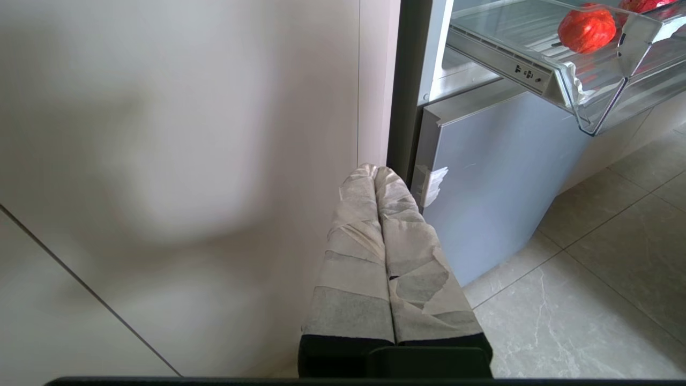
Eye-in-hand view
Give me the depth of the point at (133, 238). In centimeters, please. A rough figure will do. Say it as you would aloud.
forty-four centimetres
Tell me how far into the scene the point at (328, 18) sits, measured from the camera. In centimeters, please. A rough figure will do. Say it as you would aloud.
forty-one centimetres
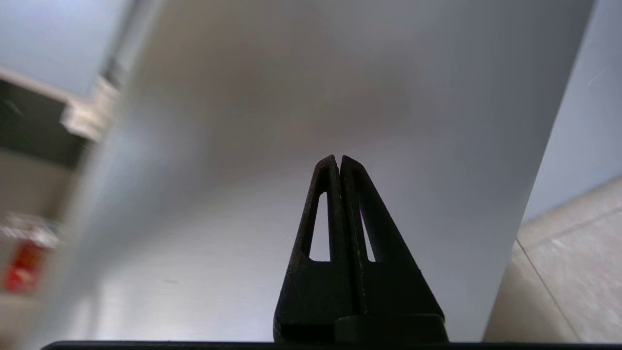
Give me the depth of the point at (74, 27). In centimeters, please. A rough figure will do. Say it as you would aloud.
thirty-six centimetres
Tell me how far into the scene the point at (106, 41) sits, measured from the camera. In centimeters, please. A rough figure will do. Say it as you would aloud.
thirty-eight centimetres
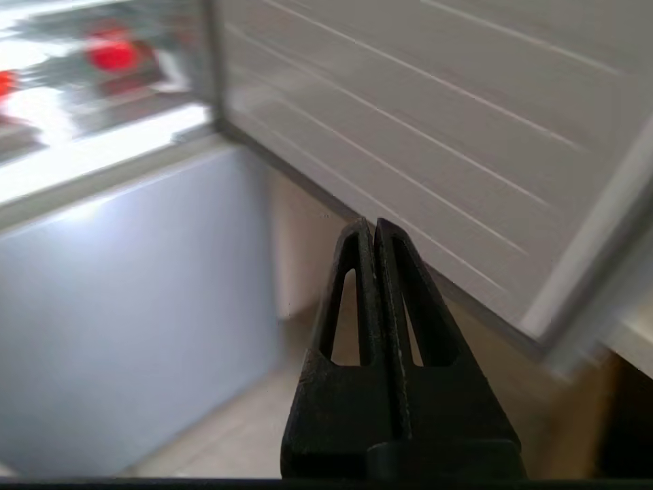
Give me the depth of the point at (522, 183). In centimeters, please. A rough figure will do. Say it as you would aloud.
thirty-six centimetres
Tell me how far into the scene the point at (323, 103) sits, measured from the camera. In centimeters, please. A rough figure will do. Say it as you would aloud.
fifty-two centimetres
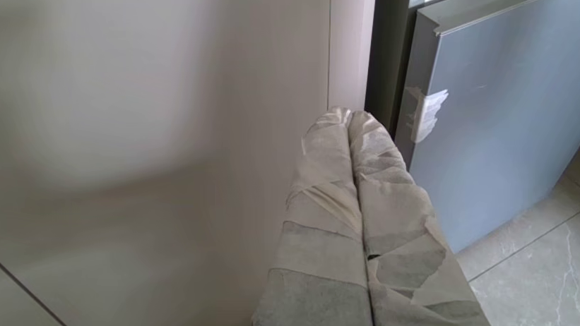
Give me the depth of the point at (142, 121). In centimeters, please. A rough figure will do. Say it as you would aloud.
forty-eight centimetres
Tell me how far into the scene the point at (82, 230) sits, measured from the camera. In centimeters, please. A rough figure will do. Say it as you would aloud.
fifty-three centimetres
